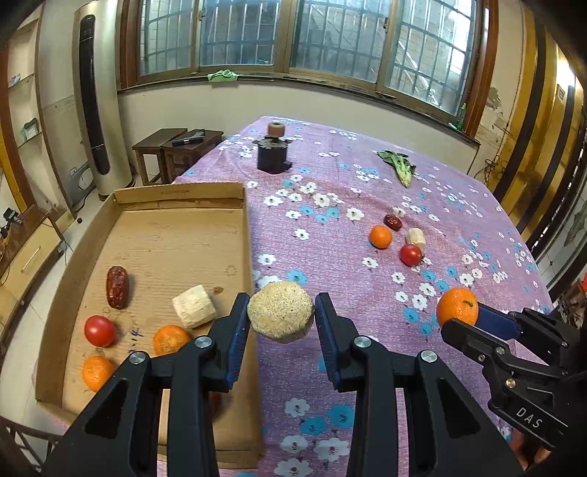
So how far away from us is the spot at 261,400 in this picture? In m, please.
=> Close to 0.153 metres.
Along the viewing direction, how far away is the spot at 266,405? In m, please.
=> Depth: 0.150 metres.
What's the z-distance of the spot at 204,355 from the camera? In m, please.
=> Depth: 0.072 metres.
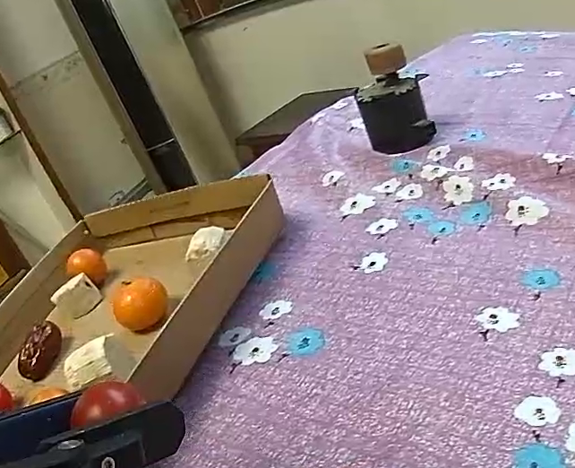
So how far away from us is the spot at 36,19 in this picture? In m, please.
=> Close to 1.903 metres.
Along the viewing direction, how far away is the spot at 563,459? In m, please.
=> Depth: 0.173 metres.
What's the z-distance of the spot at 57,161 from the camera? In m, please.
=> Depth: 2.071 metres.
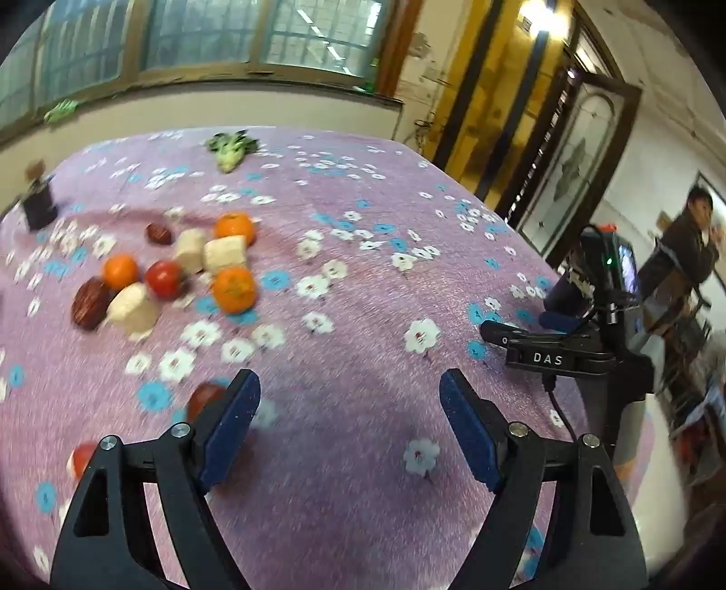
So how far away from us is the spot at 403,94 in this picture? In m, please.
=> Close to 1.173 metres.
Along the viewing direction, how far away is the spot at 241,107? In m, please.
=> Depth: 1.050 metres.
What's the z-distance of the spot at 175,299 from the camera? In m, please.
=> Depth: 0.188 metres.
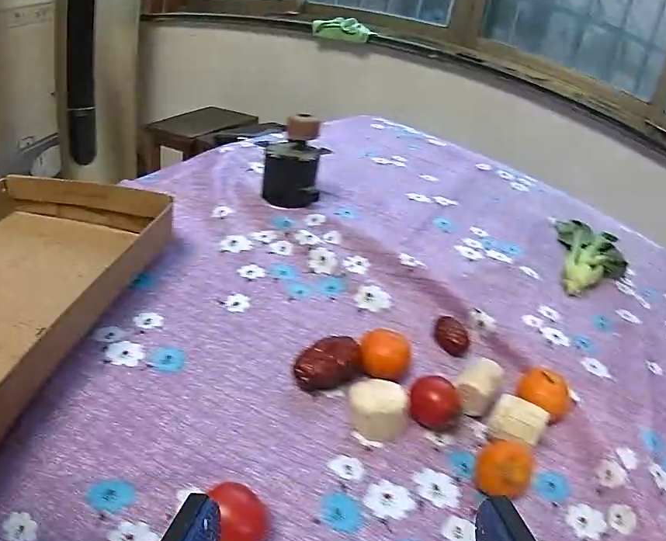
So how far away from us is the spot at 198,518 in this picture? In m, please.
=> Close to 0.095 metres.
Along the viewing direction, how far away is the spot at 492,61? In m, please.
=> Depth: 1.281 metres.
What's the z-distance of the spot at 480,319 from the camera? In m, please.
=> Depth: 0.339 metres.
